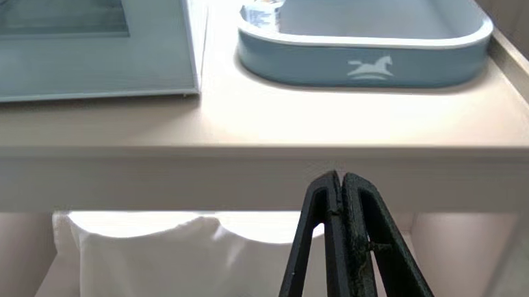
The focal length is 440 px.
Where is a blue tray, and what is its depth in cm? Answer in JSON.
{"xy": [367, 68], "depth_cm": 53.3}
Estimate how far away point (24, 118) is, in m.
0.472
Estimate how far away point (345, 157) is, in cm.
45.8
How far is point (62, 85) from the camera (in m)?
0.474
